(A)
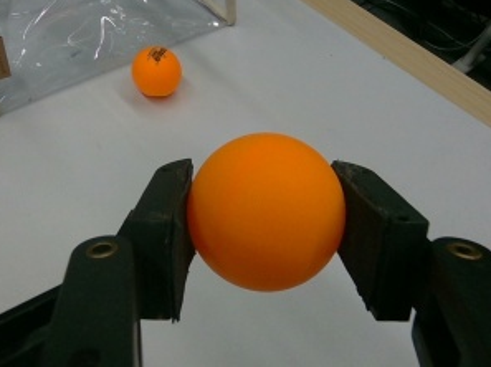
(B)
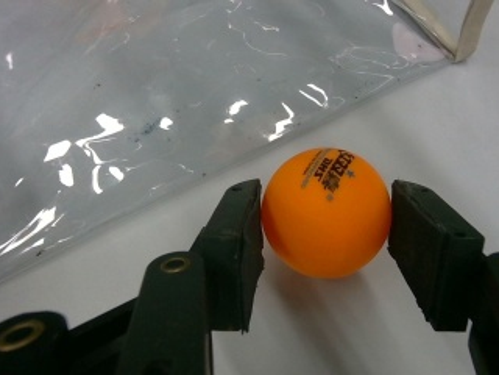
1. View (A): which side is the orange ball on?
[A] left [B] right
A
